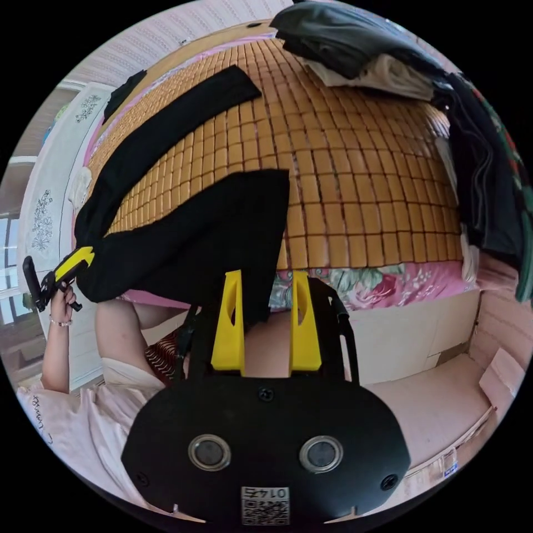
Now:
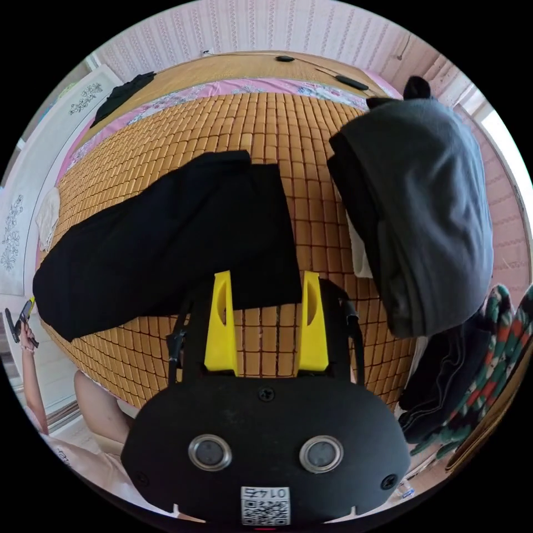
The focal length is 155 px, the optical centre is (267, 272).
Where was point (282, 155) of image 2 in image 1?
[259, 61]
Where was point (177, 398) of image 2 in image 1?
on the gripper
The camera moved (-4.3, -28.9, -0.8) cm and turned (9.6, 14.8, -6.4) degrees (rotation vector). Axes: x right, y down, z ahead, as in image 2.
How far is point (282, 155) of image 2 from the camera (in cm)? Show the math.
In image 1: (259, 61)
Lens distortion: too large to triangulate
Depth ≈ 25.4 cm
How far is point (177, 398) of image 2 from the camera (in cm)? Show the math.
In image 1: it moves with the camera, so can't triangulate
Depth ≈ 4.0 cm
